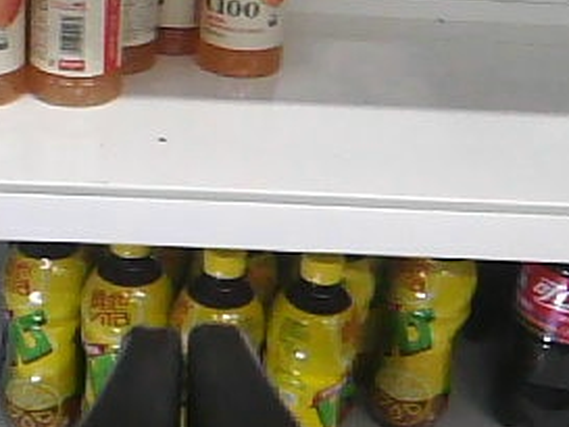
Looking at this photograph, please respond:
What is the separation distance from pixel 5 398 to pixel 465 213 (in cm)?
41.2

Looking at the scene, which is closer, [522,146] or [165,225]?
[165,225]

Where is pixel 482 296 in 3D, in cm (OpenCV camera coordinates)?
(17.3, 7.3, 94.2)

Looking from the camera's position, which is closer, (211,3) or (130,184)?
(130,184)

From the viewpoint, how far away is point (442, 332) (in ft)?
2.76

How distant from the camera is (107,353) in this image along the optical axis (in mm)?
752

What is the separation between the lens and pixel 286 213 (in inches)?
23.68

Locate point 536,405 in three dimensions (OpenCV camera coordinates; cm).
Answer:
(20.5, 15.7, 89.0)

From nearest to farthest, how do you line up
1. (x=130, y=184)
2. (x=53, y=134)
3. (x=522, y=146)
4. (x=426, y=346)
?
(x=130, y=184)
(x=53, y=134)
(x=522, y=146)
(x=426, y=346)

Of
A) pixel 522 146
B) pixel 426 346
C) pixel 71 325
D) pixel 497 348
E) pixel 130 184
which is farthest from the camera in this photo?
pixel 497 348

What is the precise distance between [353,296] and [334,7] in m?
0.28

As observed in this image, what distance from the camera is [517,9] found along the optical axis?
930mm

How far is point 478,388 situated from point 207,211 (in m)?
0.45

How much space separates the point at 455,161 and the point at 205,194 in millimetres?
172

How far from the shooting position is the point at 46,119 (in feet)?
2.15

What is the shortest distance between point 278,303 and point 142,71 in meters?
0.19

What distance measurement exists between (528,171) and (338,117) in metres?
0.13

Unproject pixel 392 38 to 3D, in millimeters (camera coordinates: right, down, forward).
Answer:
(89, -145, 860)

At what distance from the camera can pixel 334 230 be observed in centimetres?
61.1

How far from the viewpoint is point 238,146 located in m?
0.65

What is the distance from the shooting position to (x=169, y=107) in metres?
0.69

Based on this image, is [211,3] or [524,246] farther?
[211,3]

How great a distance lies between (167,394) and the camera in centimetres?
9.8
